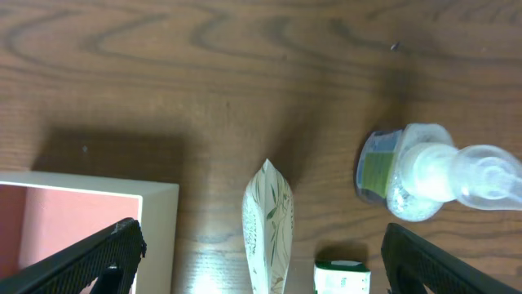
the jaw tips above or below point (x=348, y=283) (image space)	above
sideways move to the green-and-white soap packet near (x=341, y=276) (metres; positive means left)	-0.085
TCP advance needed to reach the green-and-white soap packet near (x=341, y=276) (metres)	0.121
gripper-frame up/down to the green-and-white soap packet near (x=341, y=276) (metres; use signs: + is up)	-0.165
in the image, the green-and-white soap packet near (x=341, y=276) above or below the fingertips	below
